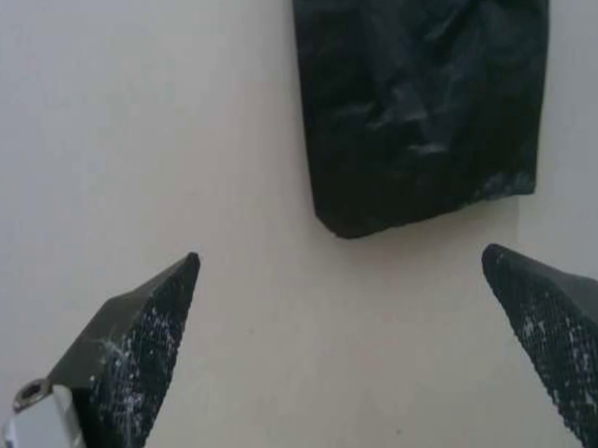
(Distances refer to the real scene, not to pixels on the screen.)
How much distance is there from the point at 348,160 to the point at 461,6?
7.02 inches

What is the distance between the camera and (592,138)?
463 mm

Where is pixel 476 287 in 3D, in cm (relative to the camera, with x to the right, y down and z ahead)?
(25.7, 6.9, 49.7)

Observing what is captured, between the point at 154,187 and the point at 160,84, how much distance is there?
0.094m

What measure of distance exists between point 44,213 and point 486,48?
0.547m

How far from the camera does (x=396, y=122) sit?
40.5cm

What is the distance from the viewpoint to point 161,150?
0.438 m

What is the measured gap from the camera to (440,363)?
1.682ft

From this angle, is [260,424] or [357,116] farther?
[260,424]

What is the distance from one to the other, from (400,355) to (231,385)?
24.5cm

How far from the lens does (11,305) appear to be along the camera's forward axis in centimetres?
46.2

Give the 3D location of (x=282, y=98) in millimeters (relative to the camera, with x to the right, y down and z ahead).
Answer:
(-19, -115, 434)

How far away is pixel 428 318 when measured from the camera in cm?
50.1

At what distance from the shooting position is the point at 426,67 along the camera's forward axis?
397mm

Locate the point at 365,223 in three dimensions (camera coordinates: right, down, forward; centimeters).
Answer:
(8.5, 0.0, 44.0)

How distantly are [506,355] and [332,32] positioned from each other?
432mm

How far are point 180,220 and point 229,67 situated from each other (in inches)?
6.10

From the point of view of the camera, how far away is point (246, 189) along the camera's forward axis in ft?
1.486

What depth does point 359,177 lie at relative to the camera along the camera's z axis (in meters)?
0.421
